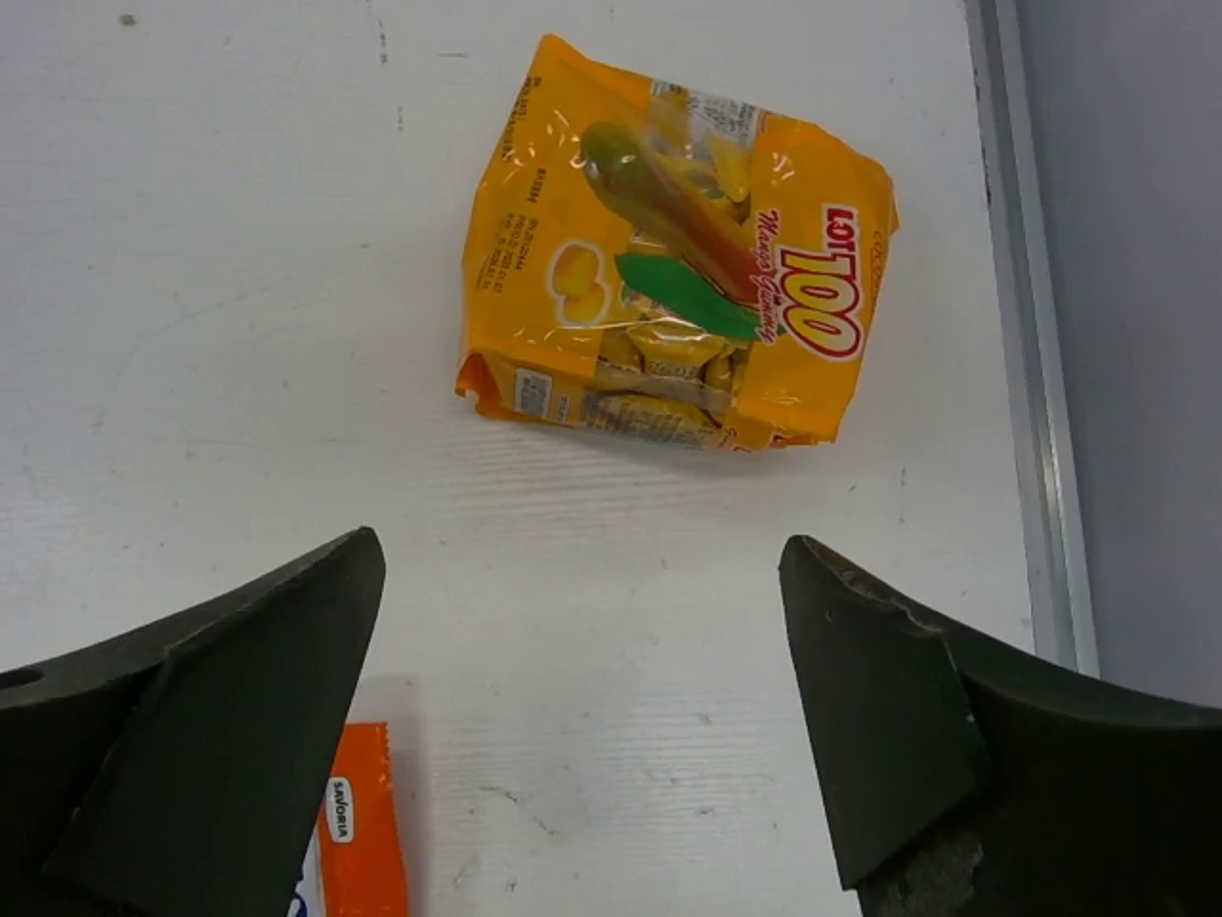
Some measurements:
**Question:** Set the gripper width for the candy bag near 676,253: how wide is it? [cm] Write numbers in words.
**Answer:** Fifteen centimetres.

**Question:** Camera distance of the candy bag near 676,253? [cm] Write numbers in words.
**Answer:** Twenty-six centimetres.

